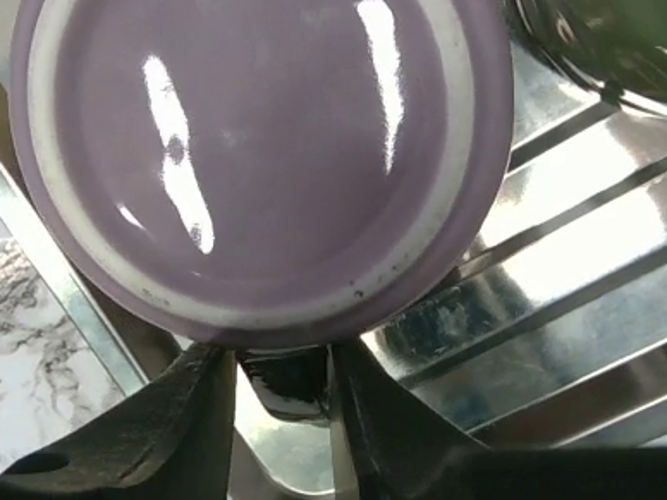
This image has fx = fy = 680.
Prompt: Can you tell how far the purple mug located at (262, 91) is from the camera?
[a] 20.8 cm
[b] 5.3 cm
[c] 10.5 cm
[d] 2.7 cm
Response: c

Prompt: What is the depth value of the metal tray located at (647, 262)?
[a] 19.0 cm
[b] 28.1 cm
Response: a

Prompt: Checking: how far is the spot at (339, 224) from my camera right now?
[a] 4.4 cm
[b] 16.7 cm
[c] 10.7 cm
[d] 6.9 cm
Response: c

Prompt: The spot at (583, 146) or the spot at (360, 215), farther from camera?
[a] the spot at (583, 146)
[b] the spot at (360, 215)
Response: a

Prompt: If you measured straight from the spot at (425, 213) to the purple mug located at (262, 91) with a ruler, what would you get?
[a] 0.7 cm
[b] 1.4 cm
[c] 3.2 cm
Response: c

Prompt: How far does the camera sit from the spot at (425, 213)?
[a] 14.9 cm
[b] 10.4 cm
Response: b

